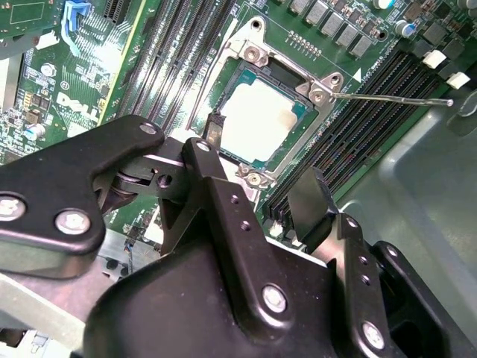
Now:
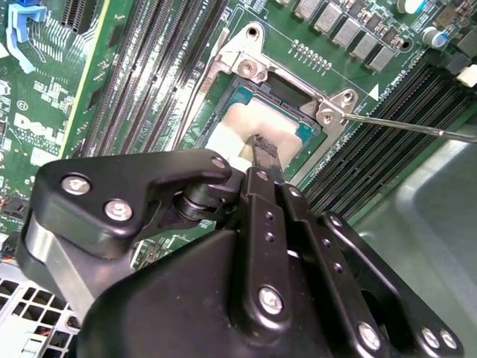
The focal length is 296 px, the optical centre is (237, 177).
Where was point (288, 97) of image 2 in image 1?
[286, 79]
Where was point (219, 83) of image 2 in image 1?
[228, 67]
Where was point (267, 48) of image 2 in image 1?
[267, 37]
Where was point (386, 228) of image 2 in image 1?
[370, 195]
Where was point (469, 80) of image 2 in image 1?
[432, 62]
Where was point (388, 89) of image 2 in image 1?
[369, 72]
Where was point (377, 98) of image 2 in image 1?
[360, 80]
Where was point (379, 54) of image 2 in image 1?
[359, 42]
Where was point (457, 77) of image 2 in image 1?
[423, 61]
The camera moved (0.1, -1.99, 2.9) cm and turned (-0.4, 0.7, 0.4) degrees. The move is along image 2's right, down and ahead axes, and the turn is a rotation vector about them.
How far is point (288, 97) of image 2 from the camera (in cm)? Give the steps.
Match in image 1: (286, 79)
Lens distortion: small
With the camera's turn undone = (286, 79) rotated by (0.4, -0.7, -0.4) degrees = (282, 77)
Shift in y = 77 − 97 = -20 px
Pixels from centre = 77 − 177 = -100 px
Depth = (focal length × move down − pixels from centre × move ahead) ÷ shift = (296 × (-1.99) − (-100) × 2.9) ÷ (-20) = (-589.04 − (-290)) ÷ (-20) = -299.04 ÷ (-20) = 15.0 cm
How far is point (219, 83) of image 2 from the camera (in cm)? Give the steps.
Match in image 1: (228, 67)
Lens distortion: small
With the camera's turn undone = (228, 67) rotated by (0.4, -0.7, -0.4) degrees = (224, 65)
Shift in y = 65 − 83 = -18 px
Pixels from centre = 65 − 177 = -112 px
Depth = (focal length × move down − pixels from centre × move ahead) ÷ shift = (296 × (-1.99) − (-112) × 2.9) ÷ (-18) = (-589.04 − (-324.8)) ÷ (-18) = -264.24 ÷ (-18) = 14.7 cm
